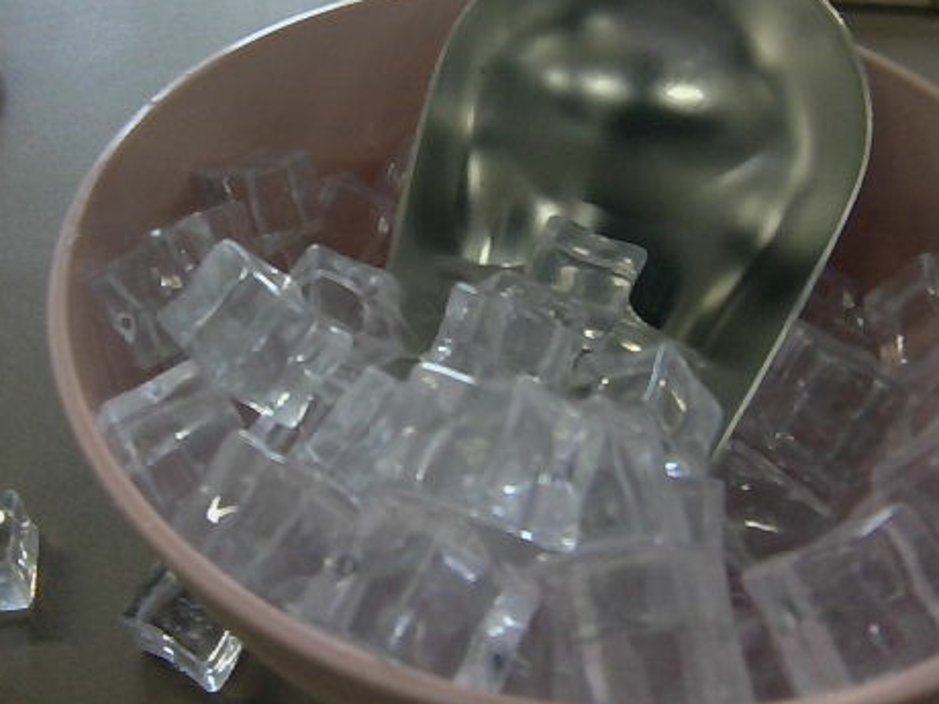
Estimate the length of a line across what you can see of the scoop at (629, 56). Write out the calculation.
Actual size ≈ 9.3 cm
Opposite edges: (466, 10), (871, 125)
Size in pixels = sqrt((871 - 466)^2 + (125 - 10)^2) = 421 px
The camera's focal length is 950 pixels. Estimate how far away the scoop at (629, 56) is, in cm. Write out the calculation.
Distance = focal length * actual size / size in pixels = 950 * 9.3 / 421 = 21.0 cm
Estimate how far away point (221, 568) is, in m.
0.147
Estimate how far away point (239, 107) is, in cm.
24.9
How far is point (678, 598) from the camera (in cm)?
14.5
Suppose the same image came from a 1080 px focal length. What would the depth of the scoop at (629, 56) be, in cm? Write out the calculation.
Distance = focal length * actual size / size in pixels = 1080 * 9.3 / 421 = 23.9 cm
